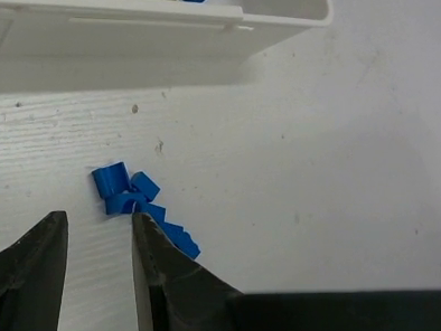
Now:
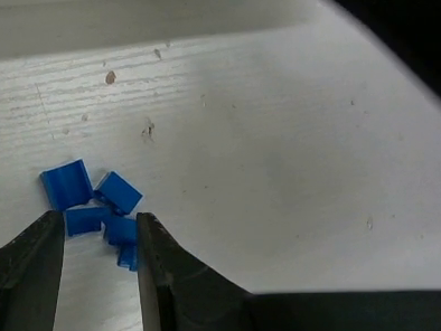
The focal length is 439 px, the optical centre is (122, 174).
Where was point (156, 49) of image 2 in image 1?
[162, 92]
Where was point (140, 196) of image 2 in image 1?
[159, 189]
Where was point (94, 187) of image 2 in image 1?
[130, 181]
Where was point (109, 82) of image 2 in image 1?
[134, 111]
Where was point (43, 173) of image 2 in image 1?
[95, 170]
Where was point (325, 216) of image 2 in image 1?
[270, 212]
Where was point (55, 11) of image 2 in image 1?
[99, 61]
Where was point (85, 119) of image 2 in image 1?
[119, 135]
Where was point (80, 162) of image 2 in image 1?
[121, 163]
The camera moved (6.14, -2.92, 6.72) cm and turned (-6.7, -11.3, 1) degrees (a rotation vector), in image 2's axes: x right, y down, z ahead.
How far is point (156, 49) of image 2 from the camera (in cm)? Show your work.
In image 1: (162, 92)
Lens distortion: small
With the camera's turn undone = (162, 92) rotated by (6.7, 11.3, -1) degrees = (253, 31)
Parallax in x = 253 - 156 = 97 px
Pixels from centre = 253 - 122 = 131 px
Depth = (focal length * move right - pixels from centre * move ahead) / parallax = (439 * 6.14 - 131 * 6.72) / 97 = (2695.46 - 880.32) / 97 = 1815.14 / 97 = 18.7 cm
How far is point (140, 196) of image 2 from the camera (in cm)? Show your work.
In image 1: (159, 189)
Lens distortion: small
With the camera's turn undone = (159, 189) rotated by (6.7, 11.3, -1) degrees = (249, 136)
Parallax in x = 249 - 140 = 109 px
Pixels from centre = 249 - 122 = 127 px
Depth = (focal length * move right - pixels from centre * move ahead) / parallax = (439 * 6.14 - 127 * 6.72) / 109 = (2695.46 - 853.44) / 109 = 1842.02 / 109 = 16.9 cm
